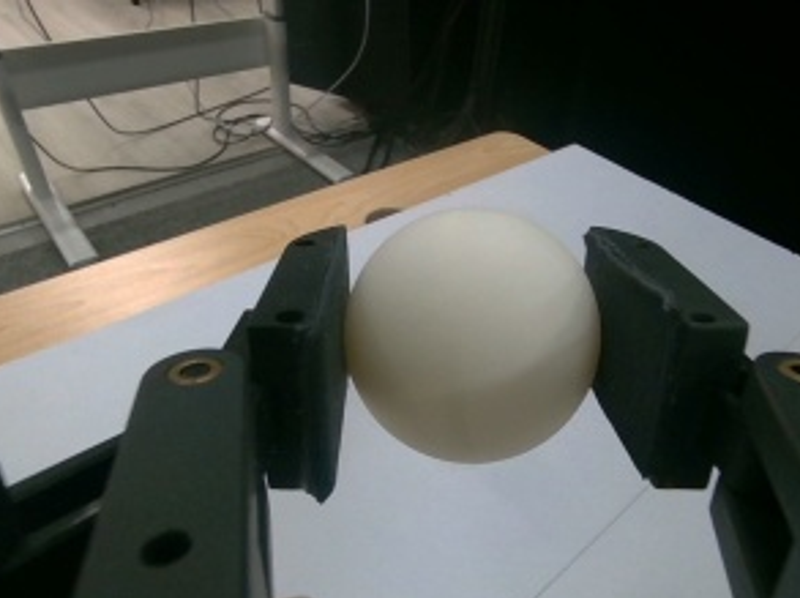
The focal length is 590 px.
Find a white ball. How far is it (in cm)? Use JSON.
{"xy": [470, 329], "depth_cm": 9.5}
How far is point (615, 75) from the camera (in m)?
1.393
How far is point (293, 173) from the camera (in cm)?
197.5
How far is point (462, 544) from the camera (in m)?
0.297
